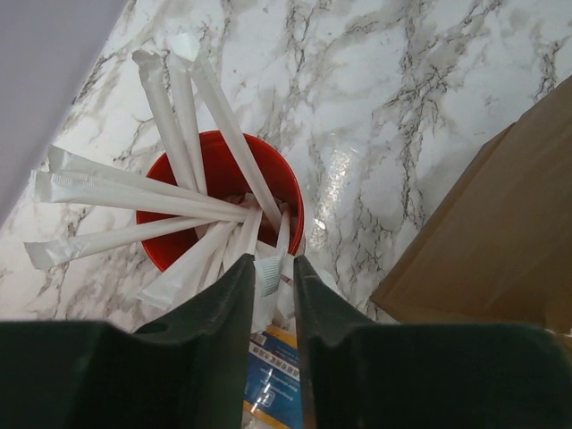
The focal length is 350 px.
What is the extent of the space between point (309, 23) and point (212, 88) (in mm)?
282

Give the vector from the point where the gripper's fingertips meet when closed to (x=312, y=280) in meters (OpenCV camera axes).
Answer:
(0.014, 0.001, -0.039)

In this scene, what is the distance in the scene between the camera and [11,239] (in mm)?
382

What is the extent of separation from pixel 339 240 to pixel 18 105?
0.361 meters

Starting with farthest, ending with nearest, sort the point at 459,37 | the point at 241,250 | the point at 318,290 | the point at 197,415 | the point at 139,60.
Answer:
the point at 459,37
the point at 241,250
the point at 139,60
the point at 318,290
the point at 197,415

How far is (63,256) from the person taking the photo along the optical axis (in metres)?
0.166

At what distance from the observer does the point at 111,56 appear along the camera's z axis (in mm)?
422

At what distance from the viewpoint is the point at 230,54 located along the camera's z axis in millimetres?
414

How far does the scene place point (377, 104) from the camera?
0.392 metres

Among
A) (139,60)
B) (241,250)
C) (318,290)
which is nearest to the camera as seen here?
(318,290)

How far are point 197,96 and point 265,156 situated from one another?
0.214 meters

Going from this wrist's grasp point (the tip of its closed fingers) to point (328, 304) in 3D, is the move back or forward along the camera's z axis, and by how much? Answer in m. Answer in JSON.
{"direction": "back", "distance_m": 0.059}

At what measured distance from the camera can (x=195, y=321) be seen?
0.079m

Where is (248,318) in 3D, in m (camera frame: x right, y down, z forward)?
(-0.014, 0.034, 0.117)

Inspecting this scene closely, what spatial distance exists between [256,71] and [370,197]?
0.198 m

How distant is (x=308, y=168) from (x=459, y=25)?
0.819 ft

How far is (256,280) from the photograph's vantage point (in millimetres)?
135

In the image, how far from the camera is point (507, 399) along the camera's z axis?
1.16 inches

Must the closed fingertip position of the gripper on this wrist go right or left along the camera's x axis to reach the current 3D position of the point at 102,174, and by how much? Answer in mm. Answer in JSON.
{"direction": "left", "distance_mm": 96}

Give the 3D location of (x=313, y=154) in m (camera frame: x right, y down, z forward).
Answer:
(0.027, -0.071, 0.384)

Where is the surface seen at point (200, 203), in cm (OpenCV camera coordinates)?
(-6.3, -1.1, 25.0)

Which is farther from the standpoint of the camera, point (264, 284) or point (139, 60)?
point (139, 60)

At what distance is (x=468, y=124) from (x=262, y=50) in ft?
0.821

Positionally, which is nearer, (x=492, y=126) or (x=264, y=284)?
(x=264, y=284)

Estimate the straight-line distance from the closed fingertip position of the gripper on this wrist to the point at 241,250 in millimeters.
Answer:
70

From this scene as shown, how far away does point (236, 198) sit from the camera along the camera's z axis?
333 millimetres

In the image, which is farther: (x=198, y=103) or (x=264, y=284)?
(x=198, y=103)
